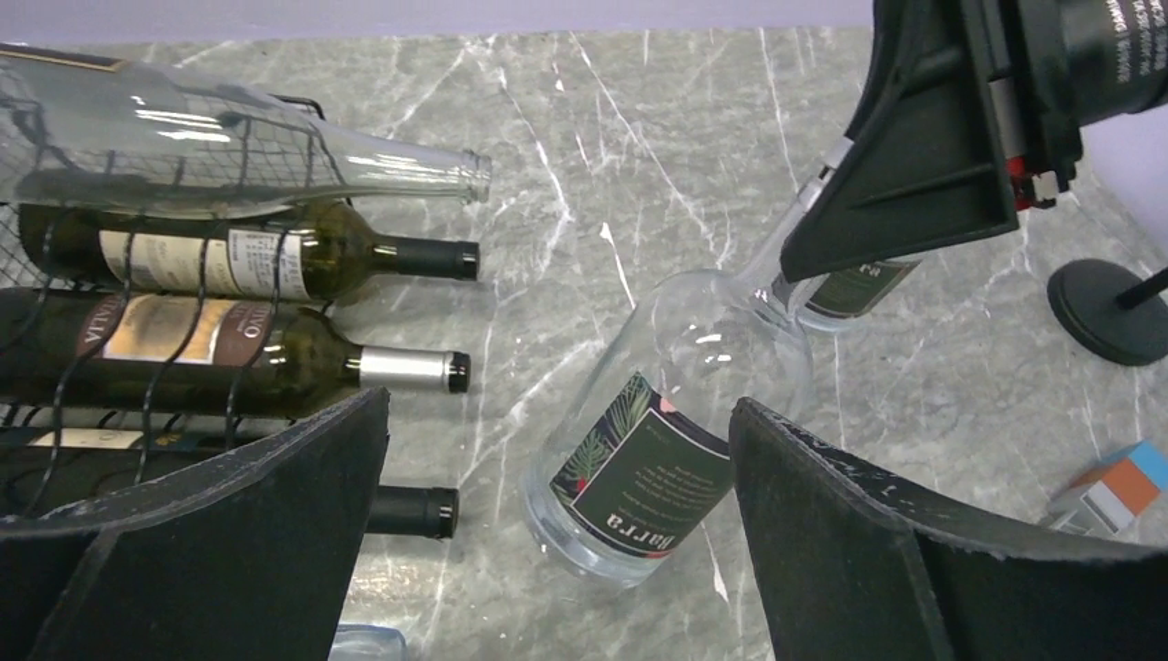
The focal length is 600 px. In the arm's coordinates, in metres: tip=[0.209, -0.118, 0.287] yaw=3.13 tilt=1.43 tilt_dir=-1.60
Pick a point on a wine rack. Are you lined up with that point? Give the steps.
Wine rack: at (30, 481)
Where the gripper would land if lowered straight down: (501, 577)
Error right in the picture ≈ -0.248 m
Error up in the picture ≈ 0.025 m
Picture right, in the arm's axes = (cos(yaw), sin(yaw)) = (cos(3.13), sin(3.13)) = (-1.000, 0.012)
Picture up, in the arm's axes = (-sin(yaw), cos(yaw)) = (-0.012, -1.000)
Move = error right × picture right + error up × picture up = -0.248 × (-1.000, 0.012) + 0.025 × (-0.012, -1.000) = (0.248, -0.028) m
Goal = tip + move = (0.209, -0.118) + (0.248, -0.028) = (0.457, -0.146) m
Distance to move = √(0.248² + (-0.028)²) = 0.250 m
Lined up (within 0.02 m)? 0.250 ≥ 0.02, so no
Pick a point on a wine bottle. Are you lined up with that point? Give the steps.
Wine bottle: at (302, 368)
Where the gripper would land if lowered straight down: (501, 577)
Error right in the picture ≈ -0.135 m
Error up in the picture ≈ 0.106 m
Picture right, in the arm's axes = (cos(yaw), sin(yaw)) = (cos(3.13), sin(3.13)) = (-1.000, 0.012)
Picture up, in the arm's axes = (-sin(yaw), cos(yaw)) = (-0.012, -1.000)
Move = error right × picture right + error up × picture up = -0.135 × (-1.000, 0.012) + 0.106 × (-0.012, -1.000) = (0.134, -0.108) m
Goal = tip + move = (0.209, -0.118) + (0.134, -0.108) = (0.343, -0.226) m
Distance to move = √(0.134² + (-0.108)²) = 0.172 m
Lined up (within 0.02 m)? 0.172 ≥ 0.02, so no
